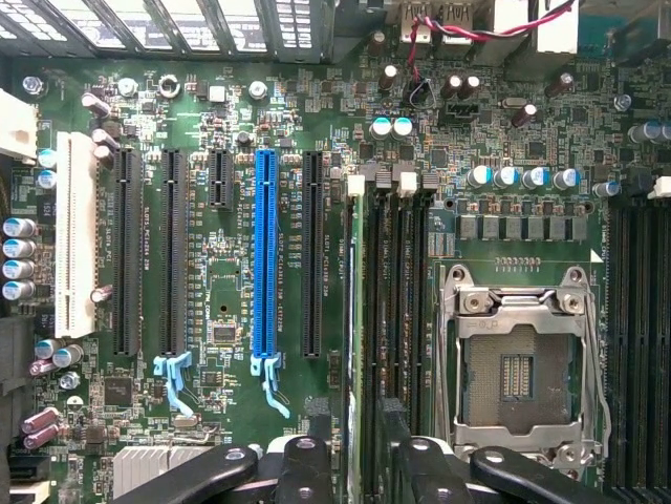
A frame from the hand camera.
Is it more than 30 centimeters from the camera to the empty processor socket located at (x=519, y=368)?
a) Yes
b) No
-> b
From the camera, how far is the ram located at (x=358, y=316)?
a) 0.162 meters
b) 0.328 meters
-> a
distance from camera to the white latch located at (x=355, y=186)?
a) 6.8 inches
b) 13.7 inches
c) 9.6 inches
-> a
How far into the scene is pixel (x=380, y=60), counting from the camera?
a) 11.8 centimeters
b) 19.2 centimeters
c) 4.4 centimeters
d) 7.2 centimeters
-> b
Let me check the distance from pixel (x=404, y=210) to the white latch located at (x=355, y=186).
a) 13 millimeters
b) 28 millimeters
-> b
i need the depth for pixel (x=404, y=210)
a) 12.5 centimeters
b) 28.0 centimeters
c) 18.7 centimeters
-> c
